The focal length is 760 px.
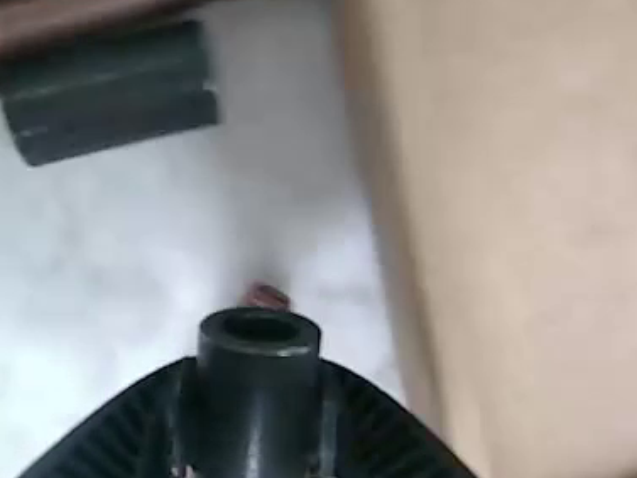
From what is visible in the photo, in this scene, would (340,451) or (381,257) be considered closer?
(340,451)

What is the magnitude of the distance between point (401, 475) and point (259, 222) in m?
0.066

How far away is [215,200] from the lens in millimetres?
147

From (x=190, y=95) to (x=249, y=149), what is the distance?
0.022 meters

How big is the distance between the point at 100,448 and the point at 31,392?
58mm

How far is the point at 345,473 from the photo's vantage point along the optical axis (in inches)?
3.87

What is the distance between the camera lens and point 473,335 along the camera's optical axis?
163mm

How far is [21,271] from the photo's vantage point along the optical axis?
0.145 m

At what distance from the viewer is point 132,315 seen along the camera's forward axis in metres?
0.151

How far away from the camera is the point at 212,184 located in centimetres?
14.7

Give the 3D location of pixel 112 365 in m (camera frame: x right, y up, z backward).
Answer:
(-0.042, -0.026, -0.154)

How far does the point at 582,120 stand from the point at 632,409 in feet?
0.217

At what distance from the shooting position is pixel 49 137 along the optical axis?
12.6 cm

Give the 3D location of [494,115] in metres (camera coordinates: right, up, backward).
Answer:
(0.034, 0.024, -0.151)

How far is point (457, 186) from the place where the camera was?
15.4 centimetres

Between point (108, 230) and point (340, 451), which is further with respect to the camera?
point (108, 230)
